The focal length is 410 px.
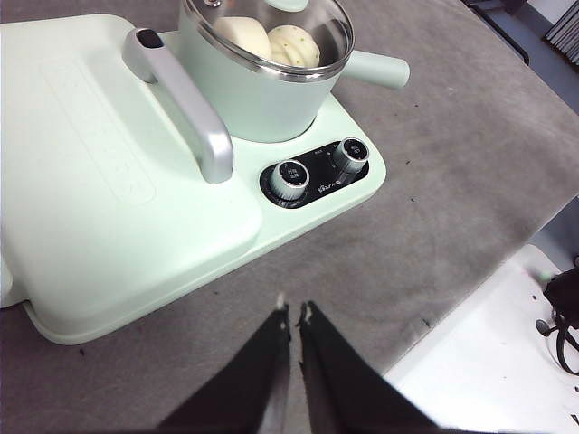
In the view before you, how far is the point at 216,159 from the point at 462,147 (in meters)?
0.442

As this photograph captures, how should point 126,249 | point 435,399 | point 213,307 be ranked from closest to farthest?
point 126,249 < point 213,307 < point 435,399

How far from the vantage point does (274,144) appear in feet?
1.324

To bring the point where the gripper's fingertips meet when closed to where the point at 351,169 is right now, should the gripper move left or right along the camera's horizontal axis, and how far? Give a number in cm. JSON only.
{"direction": "right", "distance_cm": 5.4}

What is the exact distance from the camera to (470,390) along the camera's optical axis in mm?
402

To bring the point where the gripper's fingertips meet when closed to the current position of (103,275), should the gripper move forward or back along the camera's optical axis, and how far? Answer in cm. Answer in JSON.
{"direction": "forward", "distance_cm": 13.5}

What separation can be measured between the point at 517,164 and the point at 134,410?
2.021ft

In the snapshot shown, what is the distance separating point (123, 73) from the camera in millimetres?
340

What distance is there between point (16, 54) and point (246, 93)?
0.176 metres

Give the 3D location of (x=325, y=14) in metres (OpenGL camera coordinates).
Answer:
(0.028, 0.198, -0.404)

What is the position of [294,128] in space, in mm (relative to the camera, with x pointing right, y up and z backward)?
(-2, 87, -401)

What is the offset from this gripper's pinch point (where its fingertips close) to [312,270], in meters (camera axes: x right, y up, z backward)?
(0.015, -0.024, -0.288)

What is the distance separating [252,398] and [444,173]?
1.784ft

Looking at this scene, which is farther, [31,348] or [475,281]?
[475,281]

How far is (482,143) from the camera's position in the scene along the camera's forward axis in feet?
2.091

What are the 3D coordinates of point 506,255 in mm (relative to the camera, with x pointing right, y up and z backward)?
(266, -48, -523)

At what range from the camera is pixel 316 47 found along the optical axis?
0.396 m

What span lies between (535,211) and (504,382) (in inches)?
11.04

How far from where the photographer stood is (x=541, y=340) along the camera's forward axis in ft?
1.530

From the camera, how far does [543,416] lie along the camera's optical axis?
41.4cm

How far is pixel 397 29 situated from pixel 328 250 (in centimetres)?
48.9

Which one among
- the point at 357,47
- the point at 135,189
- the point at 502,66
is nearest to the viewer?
the point at 135,189

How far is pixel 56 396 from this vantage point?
0.286m

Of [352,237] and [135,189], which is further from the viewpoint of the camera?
[352,237]

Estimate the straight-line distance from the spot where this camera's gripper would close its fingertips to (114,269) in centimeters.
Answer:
18.1

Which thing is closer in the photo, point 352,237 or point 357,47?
point 352,237

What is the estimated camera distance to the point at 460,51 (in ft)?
2.507
